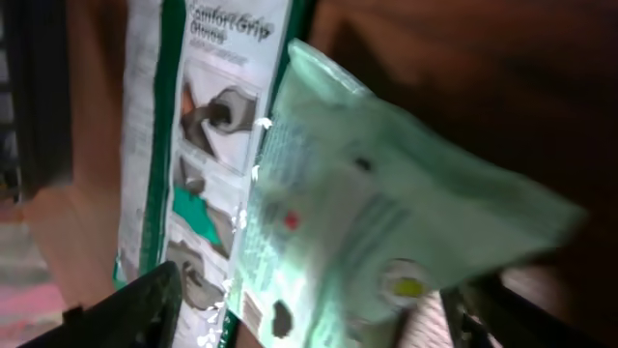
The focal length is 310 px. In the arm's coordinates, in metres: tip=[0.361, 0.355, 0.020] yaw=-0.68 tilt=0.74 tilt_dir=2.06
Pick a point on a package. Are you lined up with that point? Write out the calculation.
Package: at (387, 217)
Going straight down, the gripper lands at: (308, 285)
Error right in the picture ≈ 0.025 m
Error up in the picture ≈ 0.028 m
Picture right, in the arm's axes = (cos(yaw), sin(yaw)) = (cos(-0.68), sin(-0.68)) = (0.778, -0.629)
Picture up, in the arm's axes = (-sin(yaw), cos(yaw)) = (0.629, 0.778)
Move = error right * picture right + error up * picture up = 0.025 * (0.778, -0.629) + 0.028 * (0.629, 0.778) = (0.037, 0.006) m
New position = tip + move = (0.361, 0.355) + (0.037, 0.006) = (0.398, 0.361) m
Length of the move = sqrt(0.037^2 + 0.006^2) = 0.037 m
Lined up (within 0.02 m)? 0.037 >= 0.02, so no
